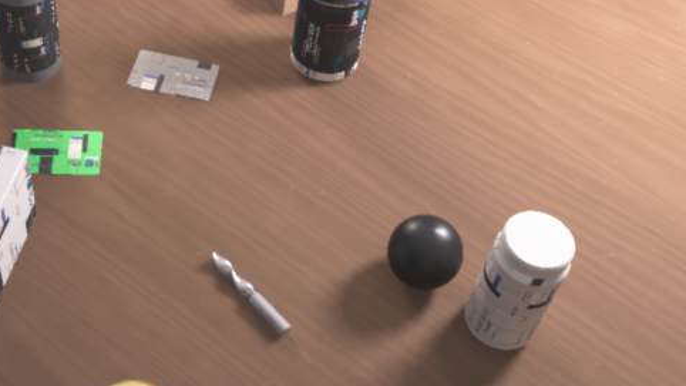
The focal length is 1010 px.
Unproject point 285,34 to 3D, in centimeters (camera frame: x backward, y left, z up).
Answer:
(-109.5, 6.3, 17.2)

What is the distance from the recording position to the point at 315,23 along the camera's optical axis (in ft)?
3.264

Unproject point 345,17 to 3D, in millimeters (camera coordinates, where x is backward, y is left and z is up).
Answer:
(-985, -2, 171)

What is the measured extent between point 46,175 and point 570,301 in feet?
1.622

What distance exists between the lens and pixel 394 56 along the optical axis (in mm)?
1097

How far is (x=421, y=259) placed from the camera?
2.843 ft

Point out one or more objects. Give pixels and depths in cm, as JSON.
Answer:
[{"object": "jar", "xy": [332, 12], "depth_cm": 97.7}, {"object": "bottle", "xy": [23, 4], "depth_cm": 91.9}]

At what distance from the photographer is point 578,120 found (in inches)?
42.35

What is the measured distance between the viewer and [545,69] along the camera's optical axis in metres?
1.118

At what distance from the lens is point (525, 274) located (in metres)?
0.800

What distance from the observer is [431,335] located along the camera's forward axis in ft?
2.909

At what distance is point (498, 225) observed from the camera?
973 millimetres
